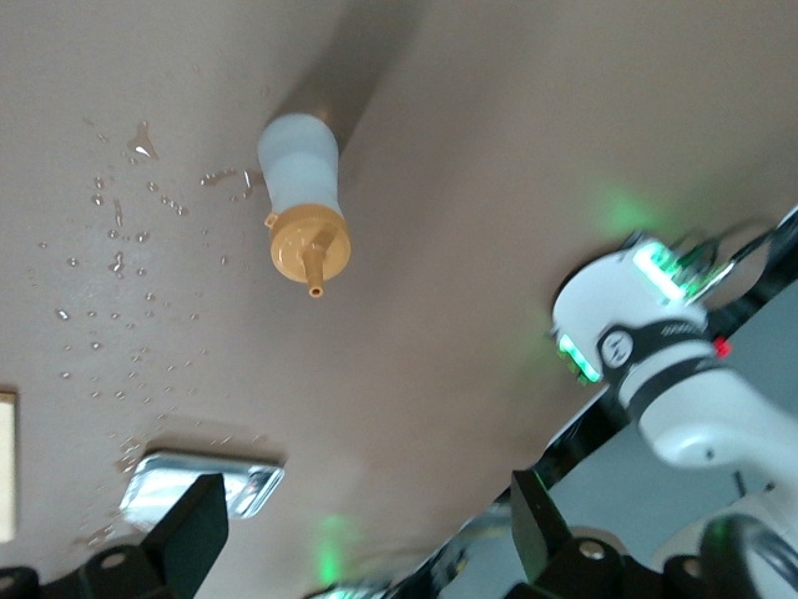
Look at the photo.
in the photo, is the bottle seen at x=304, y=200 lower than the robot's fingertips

No.

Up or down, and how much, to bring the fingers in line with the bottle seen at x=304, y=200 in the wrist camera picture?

Looks like 0.108m up.

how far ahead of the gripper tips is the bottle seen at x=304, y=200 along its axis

The bottle seen at x=304, y=200: 0.171m.

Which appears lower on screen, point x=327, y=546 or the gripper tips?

Point x=327, y=546 is lower in the picture.

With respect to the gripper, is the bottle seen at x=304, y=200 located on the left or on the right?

Left, that's it.

